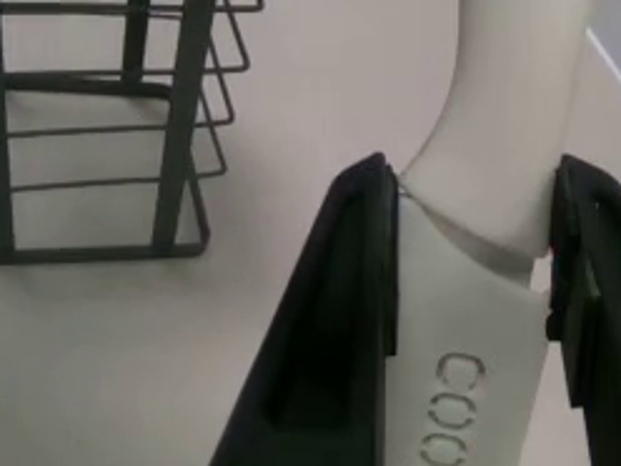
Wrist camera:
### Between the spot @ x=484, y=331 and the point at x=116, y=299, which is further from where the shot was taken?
the point at x=116, y=299

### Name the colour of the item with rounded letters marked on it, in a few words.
white

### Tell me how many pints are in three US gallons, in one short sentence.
There are 24 pints in three US gallons.

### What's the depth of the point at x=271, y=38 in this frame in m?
0.489 meters

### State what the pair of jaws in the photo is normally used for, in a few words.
gripping objects

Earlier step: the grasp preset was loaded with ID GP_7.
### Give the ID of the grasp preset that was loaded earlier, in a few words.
GP_7

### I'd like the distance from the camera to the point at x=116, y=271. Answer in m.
0.376 meters

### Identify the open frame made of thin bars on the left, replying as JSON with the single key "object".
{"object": "wire rack"}

